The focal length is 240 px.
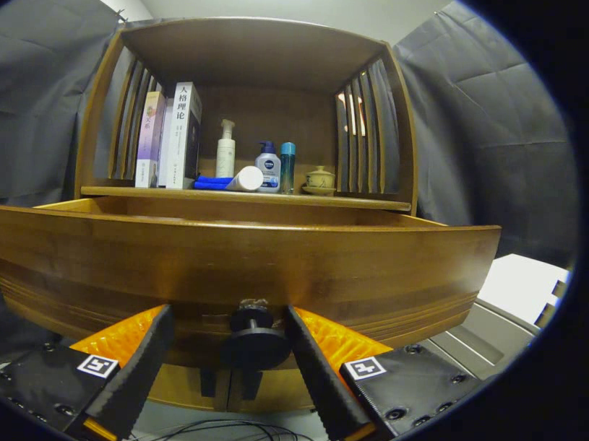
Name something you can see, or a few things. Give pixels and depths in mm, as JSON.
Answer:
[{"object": "countertop", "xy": [246, 197], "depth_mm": 315}, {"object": "knob", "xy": [254, 340], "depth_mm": 112}, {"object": "drawer", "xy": [238, 264], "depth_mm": 132}]

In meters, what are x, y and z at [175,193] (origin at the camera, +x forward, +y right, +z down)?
(0.293, -0.162, -0.044)

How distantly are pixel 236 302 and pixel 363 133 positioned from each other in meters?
0.553

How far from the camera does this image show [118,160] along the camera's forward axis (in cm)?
38.0

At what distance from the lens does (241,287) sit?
0.136 m

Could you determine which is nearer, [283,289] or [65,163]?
[283,289]

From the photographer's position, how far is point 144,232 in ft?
0.381

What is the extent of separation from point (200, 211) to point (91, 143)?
23.9 centimetres

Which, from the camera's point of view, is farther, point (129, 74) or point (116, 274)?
point (129, 74)

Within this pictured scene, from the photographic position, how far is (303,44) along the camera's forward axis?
1.248ft

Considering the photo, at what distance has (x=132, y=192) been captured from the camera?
279mm

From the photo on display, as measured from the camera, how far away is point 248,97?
623mm

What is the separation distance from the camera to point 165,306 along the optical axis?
4.88 inches

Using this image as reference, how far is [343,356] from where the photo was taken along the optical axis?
0.090 meters

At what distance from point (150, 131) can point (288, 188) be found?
35.9cm

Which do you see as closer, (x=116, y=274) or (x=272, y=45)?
(x=116, y=274)

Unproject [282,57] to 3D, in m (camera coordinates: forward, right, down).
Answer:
(0.443, 0.003, -0.449)

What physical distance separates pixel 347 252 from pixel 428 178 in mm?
1094
